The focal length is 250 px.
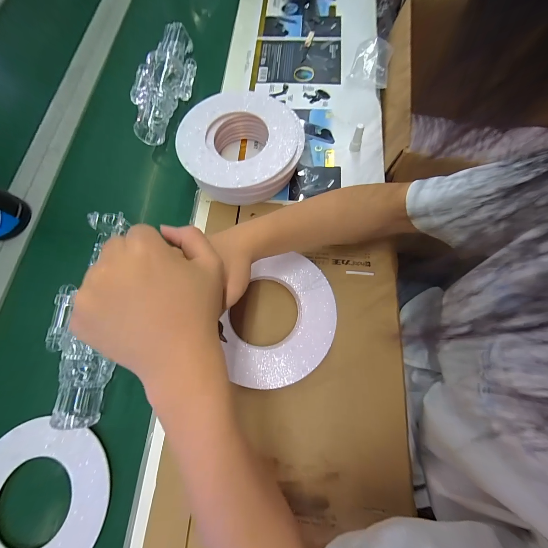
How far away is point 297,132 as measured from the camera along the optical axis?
1.320 feet

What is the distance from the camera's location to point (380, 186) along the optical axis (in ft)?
1.16

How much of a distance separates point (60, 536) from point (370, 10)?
1205 mm

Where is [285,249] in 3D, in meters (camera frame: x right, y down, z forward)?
(0.015, -0.031, 0.317)

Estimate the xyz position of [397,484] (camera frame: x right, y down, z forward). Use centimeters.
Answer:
(15.2, 25.9, 30.4)

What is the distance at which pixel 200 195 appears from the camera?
452mm

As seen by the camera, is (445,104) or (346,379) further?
(445,104)

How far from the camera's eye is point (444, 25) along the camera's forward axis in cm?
56.8

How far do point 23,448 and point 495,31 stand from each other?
4.006 feet

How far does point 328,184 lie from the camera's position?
455 mm

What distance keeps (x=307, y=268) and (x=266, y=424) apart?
226 millimetres

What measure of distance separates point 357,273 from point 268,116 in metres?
0.30

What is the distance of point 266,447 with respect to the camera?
0.33 meters

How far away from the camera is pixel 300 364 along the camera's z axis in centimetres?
32.2

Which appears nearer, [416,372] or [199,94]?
[416,372]

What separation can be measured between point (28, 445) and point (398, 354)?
53.3 cm

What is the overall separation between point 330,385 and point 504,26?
91.1 cm

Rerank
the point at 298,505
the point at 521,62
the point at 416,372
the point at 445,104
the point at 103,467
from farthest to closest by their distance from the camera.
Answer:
the point at 445,104
the point at 521,62
the point at 416,372
the point at 103,467
the point at 298,505

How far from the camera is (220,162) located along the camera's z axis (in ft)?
1.26

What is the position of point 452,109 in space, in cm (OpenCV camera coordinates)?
(56.4, -52.1, 78.0)

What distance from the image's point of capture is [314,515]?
298mm

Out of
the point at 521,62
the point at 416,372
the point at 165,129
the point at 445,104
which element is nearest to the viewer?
the point at 416,372

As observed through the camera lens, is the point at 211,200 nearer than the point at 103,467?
No
